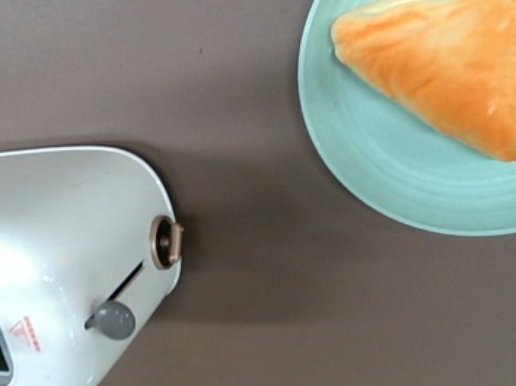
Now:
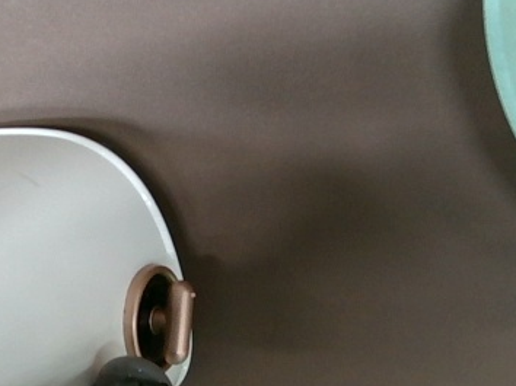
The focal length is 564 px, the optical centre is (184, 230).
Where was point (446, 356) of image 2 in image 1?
[312, 261]
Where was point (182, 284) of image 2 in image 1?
[176, 224]
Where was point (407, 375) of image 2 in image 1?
[294, 274]
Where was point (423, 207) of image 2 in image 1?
[293, 185]
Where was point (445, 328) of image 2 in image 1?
[310, 246]
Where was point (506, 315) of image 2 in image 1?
[336, 238]
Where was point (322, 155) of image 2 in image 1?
[245, 160]
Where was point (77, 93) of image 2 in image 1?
[121, 128]
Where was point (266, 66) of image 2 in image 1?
[216, 117]
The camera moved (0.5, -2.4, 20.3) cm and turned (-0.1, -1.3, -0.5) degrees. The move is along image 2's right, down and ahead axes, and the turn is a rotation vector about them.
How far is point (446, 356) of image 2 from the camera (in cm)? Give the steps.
Match in image 1: (312, 261)
Lens distortion: small
Corrected for the turn = (312, 261) rotated by (0.1, 1.3, 0.5) degrees = (325, 261)
Disparity in x = 325 - 446 = -121 px
Pixels from centre = 325 - 184 = 141 px
Depth = (focal length * move right - pixels from centre * move ahead) / disparity = (564 * 0.5 - 141 * 20.3) / (-121) = (282 - 2862.3) / (-121) = -2580.3 / (-121) = 21.3 cm
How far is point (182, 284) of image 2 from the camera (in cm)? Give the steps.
Match in image 1: (176, 224)
Lens distortion: small
Corrected for the turn = (176, 224) rotated by (0.1, 1.3, 0.5) degrees = (189, 223)
Disparity in y = 223 - 284 = -61 px
Pixels from centre = 223 - 230 = -7 px
Depth = (focal length * move down - pixels from centre * move ahead) / disparity = (564 * (-2.4) - (-7) * 20.3) / (-61) = (-1353.6 - (-142.1)) / (-61) = -1211.5 / (-61) = 19.9 cm
